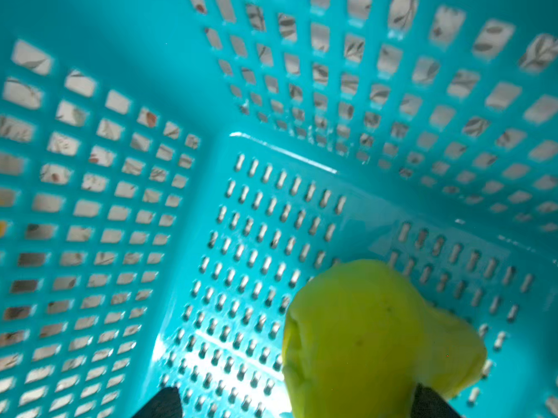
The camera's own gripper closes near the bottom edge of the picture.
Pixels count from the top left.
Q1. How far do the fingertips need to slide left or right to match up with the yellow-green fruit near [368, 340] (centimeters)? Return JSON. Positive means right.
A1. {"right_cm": 2.5}

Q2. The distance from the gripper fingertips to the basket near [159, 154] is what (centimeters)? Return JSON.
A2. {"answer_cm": 11.9}

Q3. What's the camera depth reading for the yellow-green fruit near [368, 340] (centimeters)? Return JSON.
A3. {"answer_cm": 9.5}

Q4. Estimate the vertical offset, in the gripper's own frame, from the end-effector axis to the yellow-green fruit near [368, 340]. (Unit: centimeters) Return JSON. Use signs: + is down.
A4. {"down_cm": -1.7}

